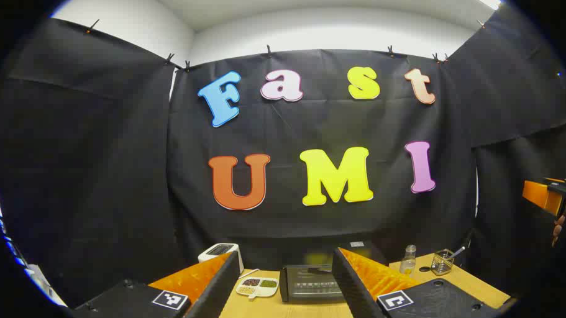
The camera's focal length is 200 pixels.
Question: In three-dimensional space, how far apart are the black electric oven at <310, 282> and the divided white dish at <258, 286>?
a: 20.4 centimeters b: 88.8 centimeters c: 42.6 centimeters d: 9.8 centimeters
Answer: a: 20.4 centimeters

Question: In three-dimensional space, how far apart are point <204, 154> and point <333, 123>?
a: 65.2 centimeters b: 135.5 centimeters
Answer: a: 65.2 centimeters

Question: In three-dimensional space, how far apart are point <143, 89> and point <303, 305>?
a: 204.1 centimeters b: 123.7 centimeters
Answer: b: 123.7 centimeters

